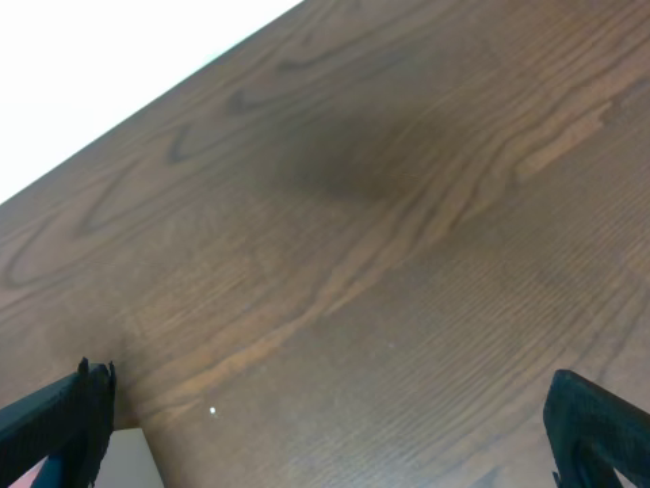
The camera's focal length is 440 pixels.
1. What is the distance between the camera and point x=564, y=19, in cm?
about 46.5 cm
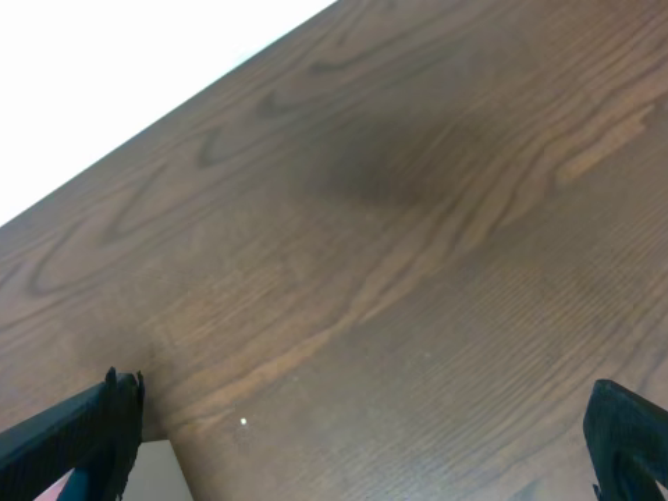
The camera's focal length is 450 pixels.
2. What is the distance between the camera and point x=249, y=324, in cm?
about 44.5 cm
